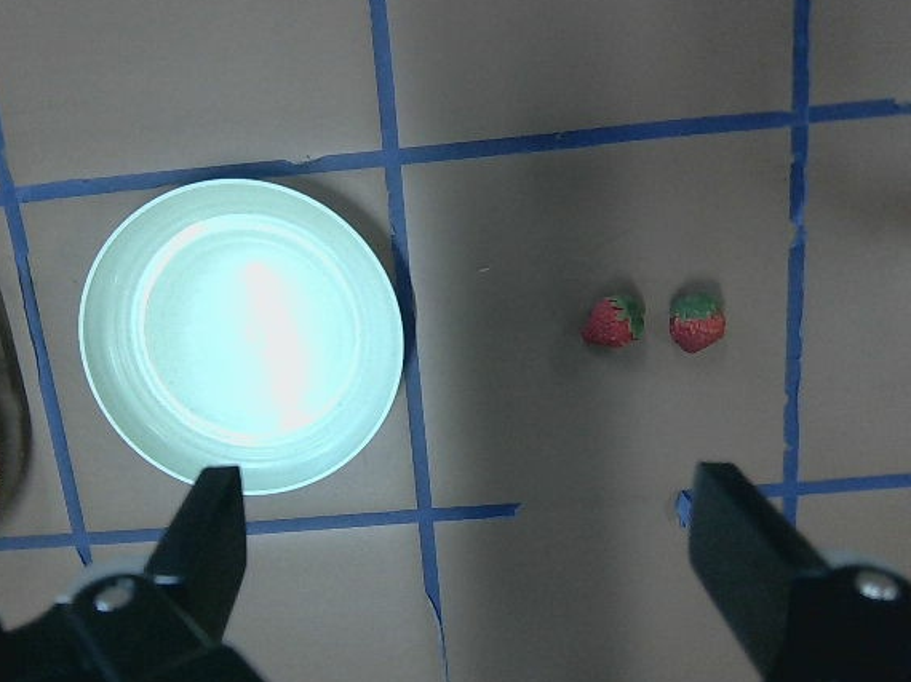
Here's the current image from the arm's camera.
[INFO] lateral correction for the plate located at x=242, y=331: Left.
[INFO] the plate located at x=242, y=331 forward distance from tips along the gripper's axis: 300 mm.
